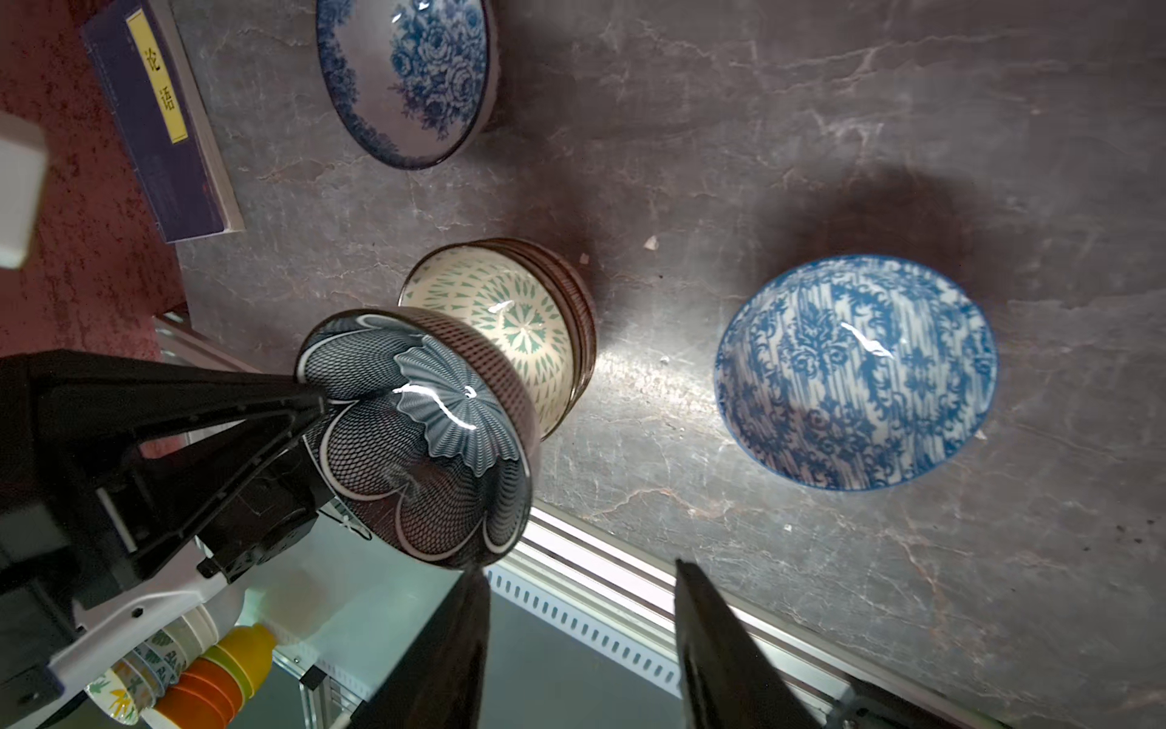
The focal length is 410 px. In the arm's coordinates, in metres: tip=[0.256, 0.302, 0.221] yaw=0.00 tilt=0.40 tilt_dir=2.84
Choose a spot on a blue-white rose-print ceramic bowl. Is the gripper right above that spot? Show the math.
Blue-white rose-print ceramic bowl: at (411, 77)
Where the gripper would land: (694, 333)
Gap right in the image ≈ -0.197 m
Gap up in the image ≈ 0.151 m
Image right, in the arm's axes = (cos(yaw), sin(yaw)) = (cos(0.00), sin(0.00)) = (1.000, 0.000)
Image up, in the arm's axes = (-sin(yaw), cos(yaw)) = (0.000, 1.000)
Move = gap right · image right + gap up · image up = -0.197 · (1.000, 0.000) + 0.151 · (0.000, 1.000) = (-0.197, 0.151) m
Target = tip + move = (0.256, 0.302) + (-0.197, 0.151) = (0.059, 0.453) m
Length of the move = √((-0.197)² + 0.151²) = 0.248 m
Lined up (within 0.02 m)? 0.248 ≥ 0.02, so no
